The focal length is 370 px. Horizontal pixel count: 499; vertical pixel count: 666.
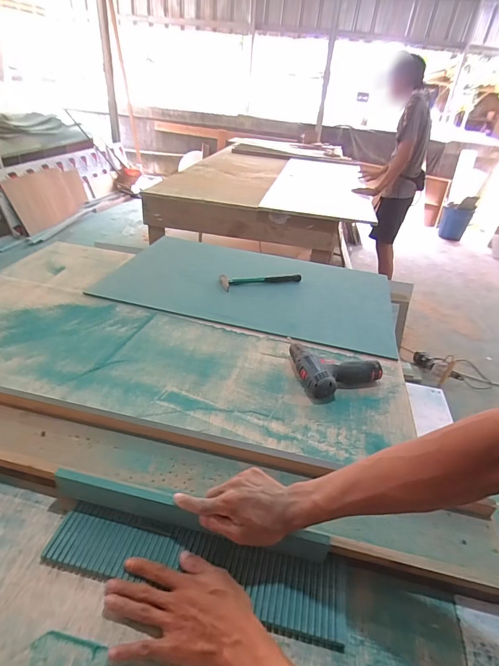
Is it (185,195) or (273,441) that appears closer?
(273,441)

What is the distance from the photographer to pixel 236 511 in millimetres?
474

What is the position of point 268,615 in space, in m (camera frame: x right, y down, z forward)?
(0.023, 0.347, 0.457)

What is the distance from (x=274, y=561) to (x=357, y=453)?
0.258m

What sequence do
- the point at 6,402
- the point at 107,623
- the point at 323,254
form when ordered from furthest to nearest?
the point at 323,254 → the point at 6,402 → the point at 107,623

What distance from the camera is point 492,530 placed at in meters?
0.574

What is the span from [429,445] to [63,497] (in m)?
0.523

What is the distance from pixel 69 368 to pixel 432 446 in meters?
0.722

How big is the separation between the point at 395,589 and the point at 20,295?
111.5cm

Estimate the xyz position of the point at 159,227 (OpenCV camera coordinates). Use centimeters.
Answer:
(-52.8, -61.9, 218.9)

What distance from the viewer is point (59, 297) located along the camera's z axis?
107.1cm

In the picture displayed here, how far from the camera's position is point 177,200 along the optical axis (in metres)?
2.052

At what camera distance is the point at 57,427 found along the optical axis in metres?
0.665

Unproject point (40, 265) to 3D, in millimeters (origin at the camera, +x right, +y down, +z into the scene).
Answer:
(-660, -213, 1176)

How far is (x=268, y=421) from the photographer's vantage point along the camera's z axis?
74.0cm

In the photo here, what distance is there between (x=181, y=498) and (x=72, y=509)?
179 millimetres

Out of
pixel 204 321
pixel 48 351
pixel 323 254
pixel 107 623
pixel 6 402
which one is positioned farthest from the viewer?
pixel 323 254

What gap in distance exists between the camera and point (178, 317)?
3.374ft

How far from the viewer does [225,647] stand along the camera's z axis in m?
0.389

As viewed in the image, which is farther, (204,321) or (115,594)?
(204,321)

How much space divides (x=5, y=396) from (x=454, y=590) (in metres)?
0.800

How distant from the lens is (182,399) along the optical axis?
30.19 inches

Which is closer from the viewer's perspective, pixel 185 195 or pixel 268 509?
pixel 268 509
